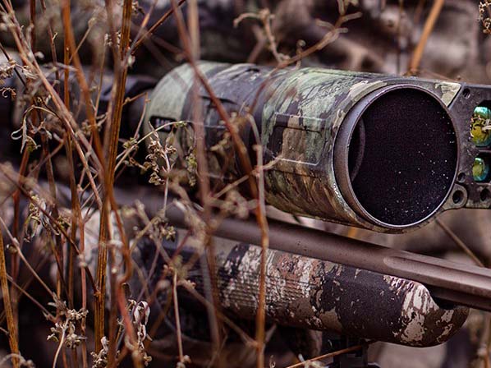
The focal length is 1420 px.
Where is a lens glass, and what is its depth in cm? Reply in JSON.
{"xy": [403, 157], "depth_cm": 54.3}
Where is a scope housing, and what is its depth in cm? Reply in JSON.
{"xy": [340, 139], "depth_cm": 52.3}
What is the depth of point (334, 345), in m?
0.59
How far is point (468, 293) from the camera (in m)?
0.52
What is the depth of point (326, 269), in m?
0.57
